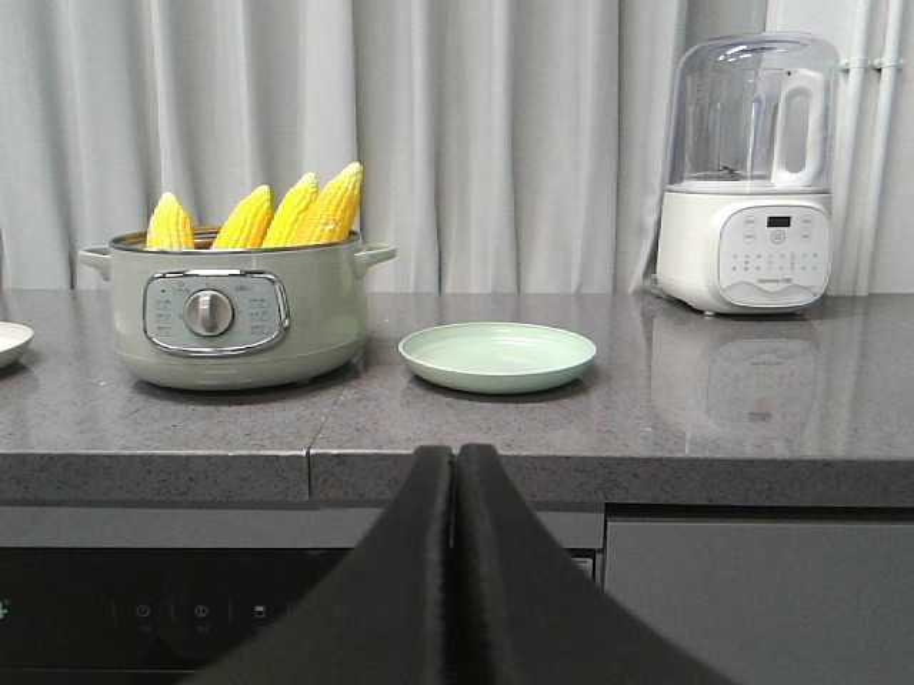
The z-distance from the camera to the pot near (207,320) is 59.9 cm.
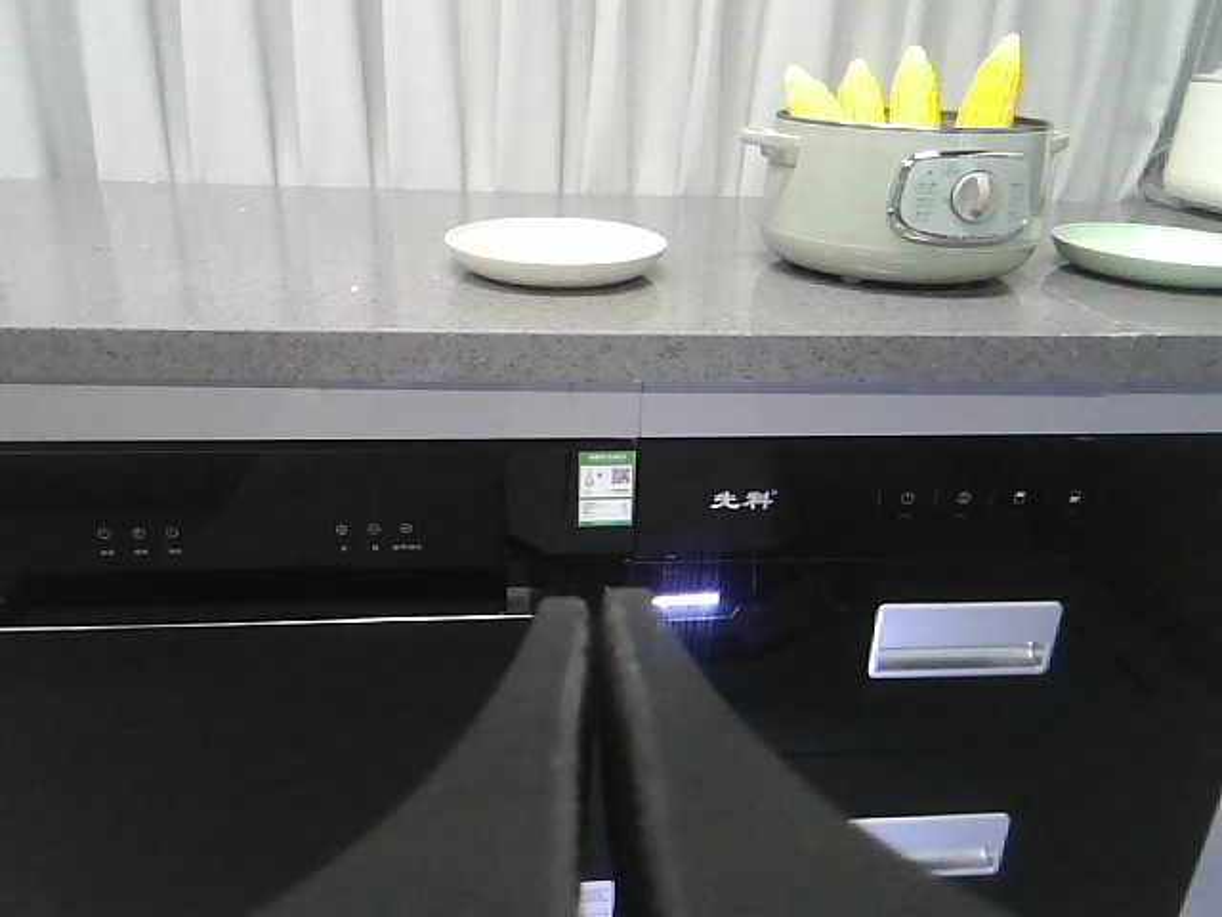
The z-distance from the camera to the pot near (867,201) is 78.2 cm.
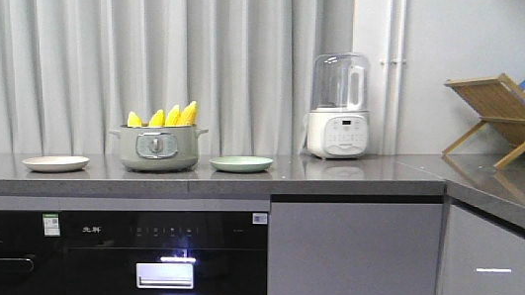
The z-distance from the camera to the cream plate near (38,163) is 149.0 cm.
